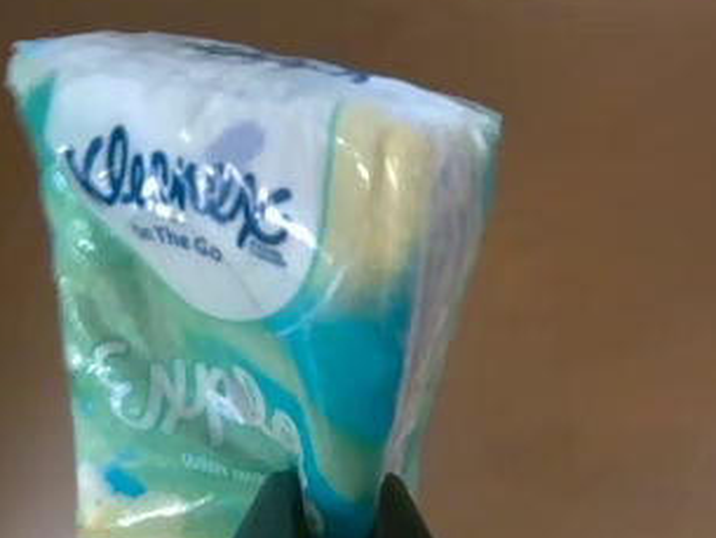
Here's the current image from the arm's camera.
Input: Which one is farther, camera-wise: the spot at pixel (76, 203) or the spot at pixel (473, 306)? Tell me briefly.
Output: I think the spot at pixel (473, 306).
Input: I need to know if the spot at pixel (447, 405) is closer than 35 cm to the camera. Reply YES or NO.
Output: YES
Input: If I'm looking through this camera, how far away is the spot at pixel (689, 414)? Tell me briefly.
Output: I'd estimate 17.2 cm.
